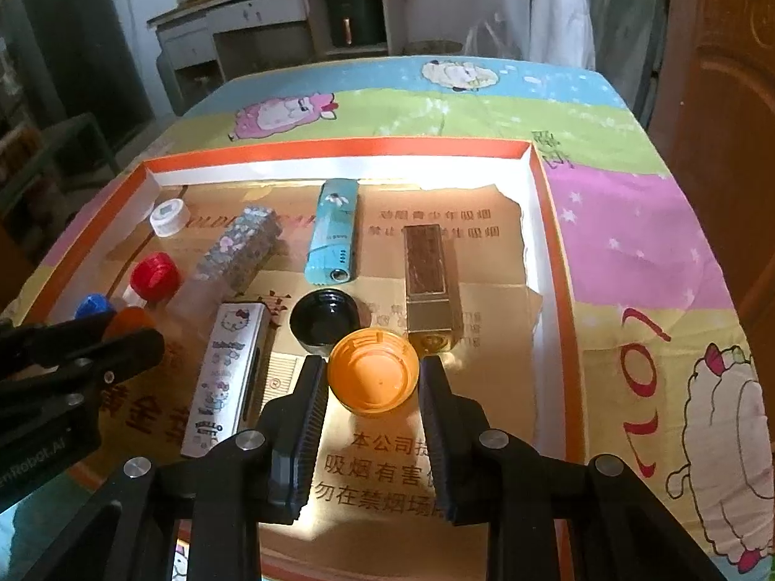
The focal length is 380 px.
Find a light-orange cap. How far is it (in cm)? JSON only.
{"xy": [373, 370], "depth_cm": 12.8}
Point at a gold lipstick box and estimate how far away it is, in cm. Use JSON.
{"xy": [430, 278], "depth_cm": 16.1}
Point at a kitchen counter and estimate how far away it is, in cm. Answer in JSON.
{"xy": [272, 4], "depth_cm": 125.3}
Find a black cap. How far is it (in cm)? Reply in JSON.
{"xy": [323, 317], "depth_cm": 16.4}
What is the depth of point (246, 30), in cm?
154.7
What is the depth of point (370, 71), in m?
0.42
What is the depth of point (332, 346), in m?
0.15
